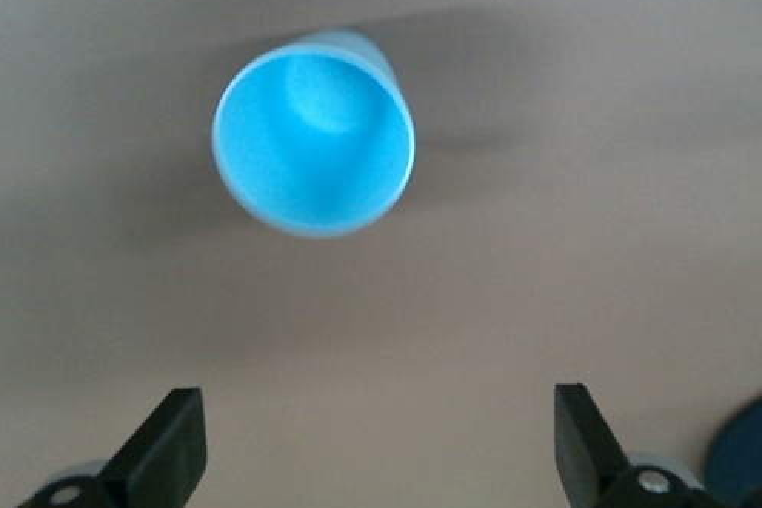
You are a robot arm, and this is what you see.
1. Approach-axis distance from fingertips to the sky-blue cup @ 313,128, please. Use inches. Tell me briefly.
About 6.0 inches, forward only.
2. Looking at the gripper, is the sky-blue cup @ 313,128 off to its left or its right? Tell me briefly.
Left, as far as I can tell.
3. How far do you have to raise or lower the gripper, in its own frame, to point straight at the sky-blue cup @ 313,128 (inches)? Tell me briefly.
It's 2.6 inches up.
